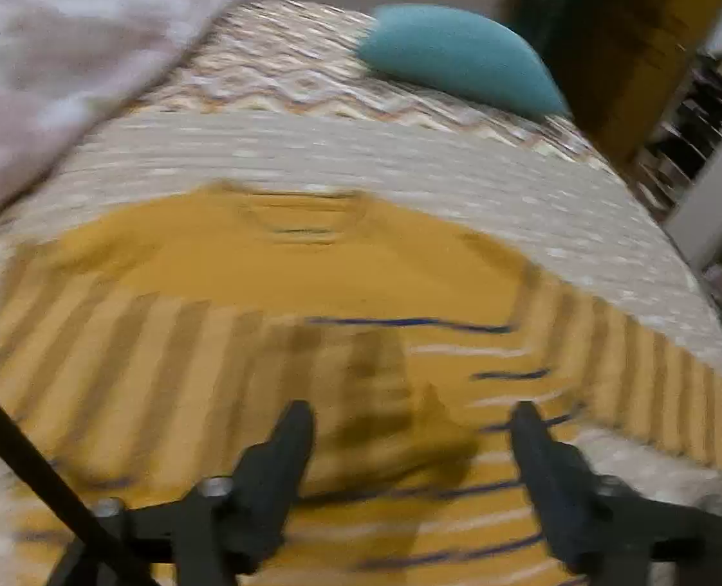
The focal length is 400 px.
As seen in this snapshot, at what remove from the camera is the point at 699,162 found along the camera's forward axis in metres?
1.413

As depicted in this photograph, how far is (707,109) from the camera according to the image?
128.7 centimetres

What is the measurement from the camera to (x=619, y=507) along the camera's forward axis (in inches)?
2.45

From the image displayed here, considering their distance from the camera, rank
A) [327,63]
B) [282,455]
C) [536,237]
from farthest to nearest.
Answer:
[327,63] > [536,237] > [282,455]

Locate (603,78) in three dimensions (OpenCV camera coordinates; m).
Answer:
(1.659, -1.572, 2.130)

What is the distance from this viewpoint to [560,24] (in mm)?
2266

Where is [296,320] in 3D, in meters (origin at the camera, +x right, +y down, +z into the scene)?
(-0.041, 0.018, 0.251)

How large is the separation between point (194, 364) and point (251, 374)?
0.117 feet

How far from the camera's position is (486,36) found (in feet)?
1.957

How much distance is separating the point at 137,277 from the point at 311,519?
196 millimetres

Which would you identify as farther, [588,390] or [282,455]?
[588,390]

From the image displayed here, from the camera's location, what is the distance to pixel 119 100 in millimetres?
455

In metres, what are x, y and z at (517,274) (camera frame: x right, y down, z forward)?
(0.131, -0.017, 0.315)

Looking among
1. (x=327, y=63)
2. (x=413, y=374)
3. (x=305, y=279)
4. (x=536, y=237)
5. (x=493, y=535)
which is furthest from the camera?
(x=327, y=63)

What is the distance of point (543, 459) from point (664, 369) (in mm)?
304

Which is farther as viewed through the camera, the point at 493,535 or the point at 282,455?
the point at 493,535

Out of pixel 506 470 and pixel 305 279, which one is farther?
pixel 305 279

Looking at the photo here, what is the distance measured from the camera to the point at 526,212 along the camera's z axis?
40.9 cm

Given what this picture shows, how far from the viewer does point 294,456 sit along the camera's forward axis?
3.89 inches

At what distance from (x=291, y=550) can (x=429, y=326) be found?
0.169 metres

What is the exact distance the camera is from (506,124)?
58.9 centimetres

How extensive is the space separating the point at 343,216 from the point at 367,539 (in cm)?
24.6

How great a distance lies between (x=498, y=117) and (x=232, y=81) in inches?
17.44
